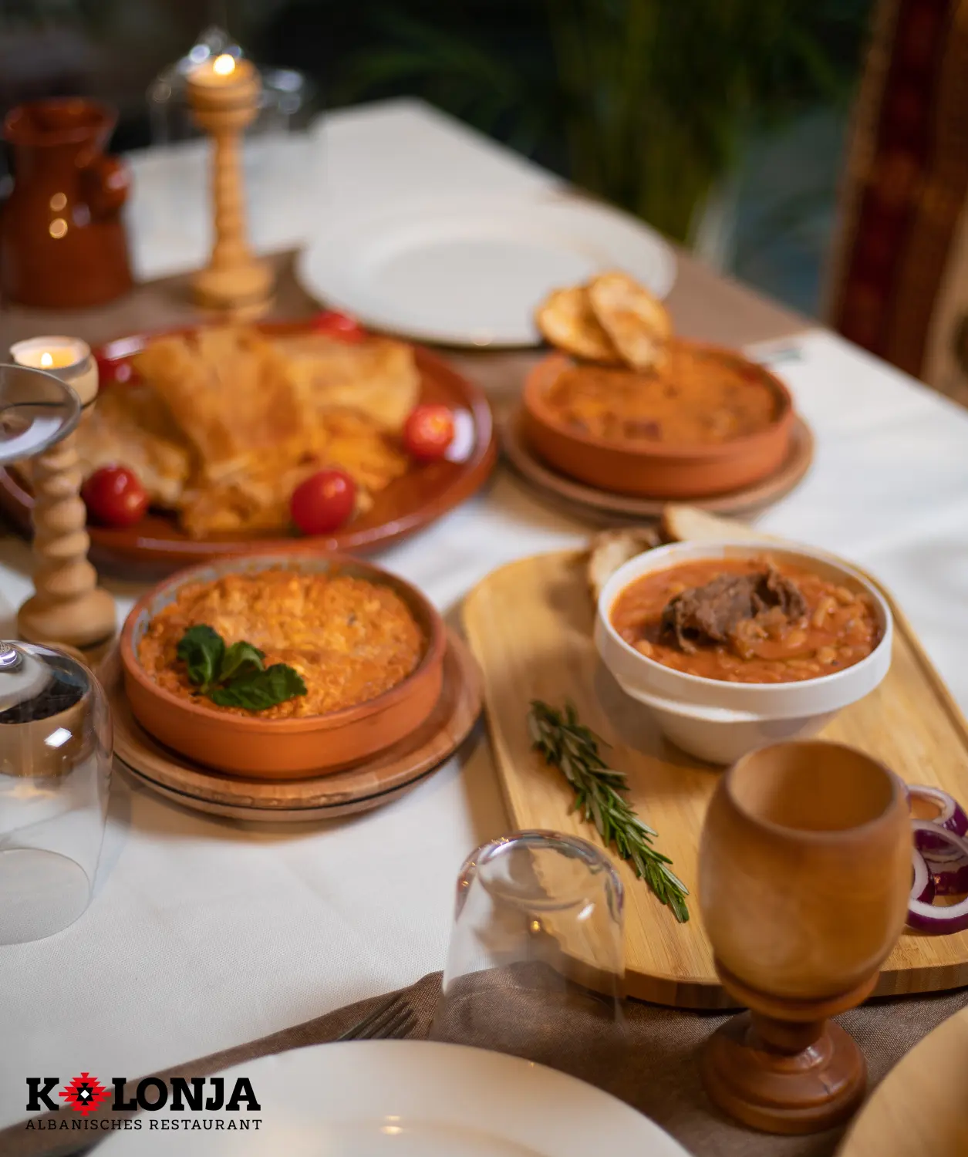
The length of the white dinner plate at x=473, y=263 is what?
27.6 centimetres

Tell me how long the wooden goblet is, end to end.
14.5 centimetres

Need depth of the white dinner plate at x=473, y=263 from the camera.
148.9 centimetres

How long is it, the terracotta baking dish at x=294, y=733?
14.4 centimetres

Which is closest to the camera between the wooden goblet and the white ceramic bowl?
the wooden goblet

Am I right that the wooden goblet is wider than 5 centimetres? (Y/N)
Y

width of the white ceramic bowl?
12.9 centimetres

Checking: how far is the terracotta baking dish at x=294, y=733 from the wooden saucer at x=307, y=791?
2.8 centimetres

